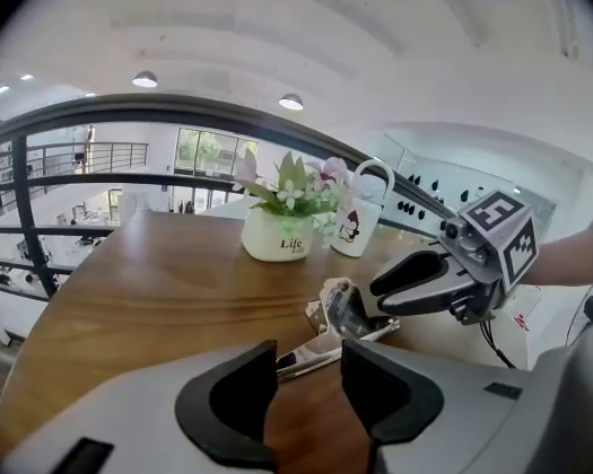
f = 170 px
Q: When you look at this picture and think about how far things are from the camera, which would you say is nearer, the spot at pixel (165, 245) or the spot at pixel (337, 314)?
A: The spot at pixel (337, 314)
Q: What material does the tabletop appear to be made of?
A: The tabletop appears to be made of wood.
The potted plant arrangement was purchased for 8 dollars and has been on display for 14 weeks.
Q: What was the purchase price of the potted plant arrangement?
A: The potted plant arrangement was purchased for 8 dollars.
Q: Which one is closer to the lens, the spot at pixel (233, 238) or the spot at pixel (298, 319), in this image?
A: The spot at pixel (298, 319)
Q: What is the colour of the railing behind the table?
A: Black
Q: I need the actual distance from the spot at pixel (337, 314) to the spot at pixel (381, 331), not the on-screen one. Roughly is fine.
A: Around 3 in
Q: I want to know how far the spot at pixel (281, 271) is from the camera. Roughly is fine.
A: Around 10 in
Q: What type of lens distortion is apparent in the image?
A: Wide-angle, fisheye-like distortion
